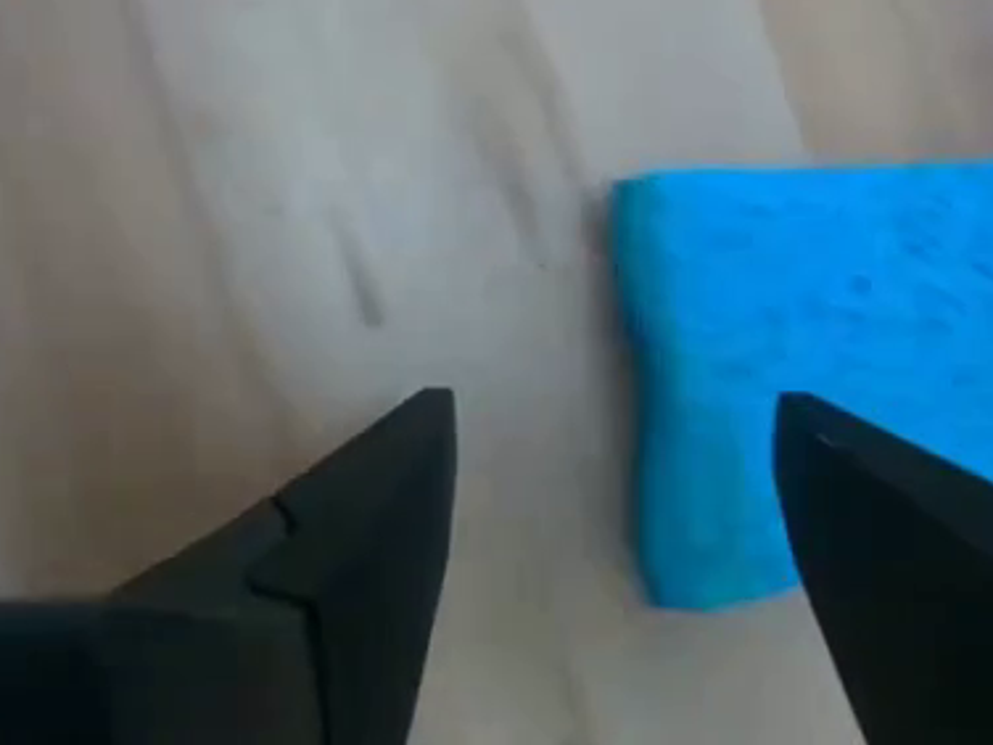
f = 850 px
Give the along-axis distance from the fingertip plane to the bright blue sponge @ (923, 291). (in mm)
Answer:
32
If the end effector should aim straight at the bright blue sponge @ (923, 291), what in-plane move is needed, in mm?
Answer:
52 to the right / 5 up
